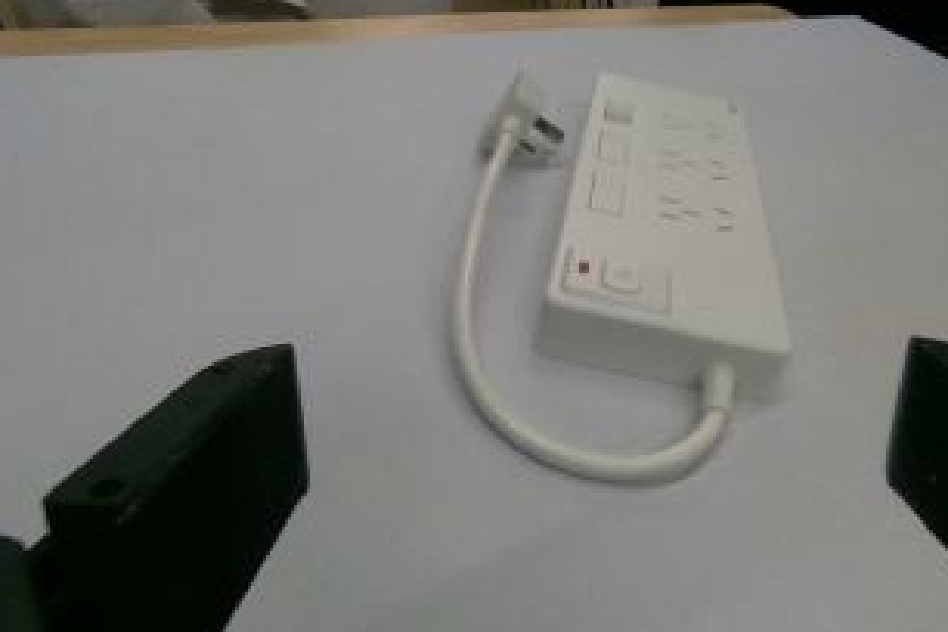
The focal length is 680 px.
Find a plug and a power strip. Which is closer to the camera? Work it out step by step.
Plug: at (518, 106), depth ~ 31.6 cm
Power strip: at (664, 292), depth ~ 23.5 cm
Comparison: 23.5 < 31.6
Answer: power strip
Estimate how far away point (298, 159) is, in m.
0.313
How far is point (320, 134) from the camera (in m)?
0.333
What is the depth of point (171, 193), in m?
0.280
